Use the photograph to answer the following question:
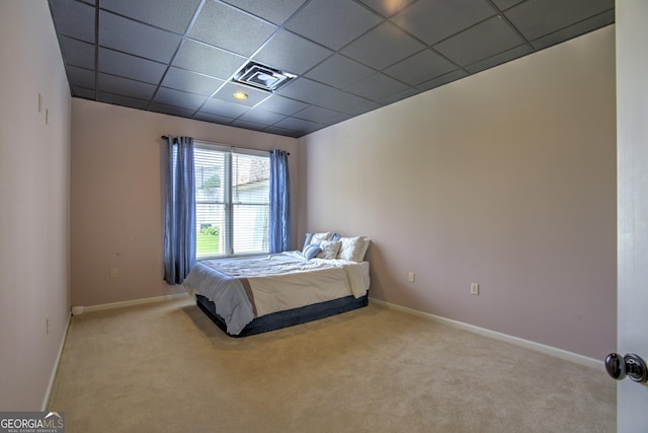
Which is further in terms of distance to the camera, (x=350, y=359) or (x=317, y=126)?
(x=317, y=126)

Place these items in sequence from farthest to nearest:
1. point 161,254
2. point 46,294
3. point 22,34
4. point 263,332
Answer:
point 161,254 > point 263,332 > point 46,294 > point 22,34

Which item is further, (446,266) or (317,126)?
(317,126)

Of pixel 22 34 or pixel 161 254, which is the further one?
pixel 161 254

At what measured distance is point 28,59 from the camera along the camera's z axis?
1705mm

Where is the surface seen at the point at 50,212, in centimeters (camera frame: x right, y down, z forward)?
(-210, -3, 238)

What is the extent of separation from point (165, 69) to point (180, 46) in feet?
1.81

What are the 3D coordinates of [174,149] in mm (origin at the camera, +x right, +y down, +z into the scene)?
(-2179, -975, 4535)

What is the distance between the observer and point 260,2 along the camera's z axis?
86.0 inches

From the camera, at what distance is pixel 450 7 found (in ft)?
7.30

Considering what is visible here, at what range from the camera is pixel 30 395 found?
1646 millimetres

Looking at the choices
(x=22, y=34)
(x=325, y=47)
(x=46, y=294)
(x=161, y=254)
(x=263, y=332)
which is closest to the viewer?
(x=22, y=34)

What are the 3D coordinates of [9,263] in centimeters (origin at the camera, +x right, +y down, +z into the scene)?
(-138, 20, 136)

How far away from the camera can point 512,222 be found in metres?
2.97

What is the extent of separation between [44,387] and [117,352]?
0.79 metres

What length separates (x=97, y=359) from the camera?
261 cm

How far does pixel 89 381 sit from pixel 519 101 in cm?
426

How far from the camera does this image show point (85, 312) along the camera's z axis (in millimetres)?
3852

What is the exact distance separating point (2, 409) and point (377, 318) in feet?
10.3

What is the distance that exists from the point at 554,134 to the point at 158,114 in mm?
4758

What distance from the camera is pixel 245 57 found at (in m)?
2.92

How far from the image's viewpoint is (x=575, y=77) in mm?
2590

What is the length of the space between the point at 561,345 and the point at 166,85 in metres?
4.68
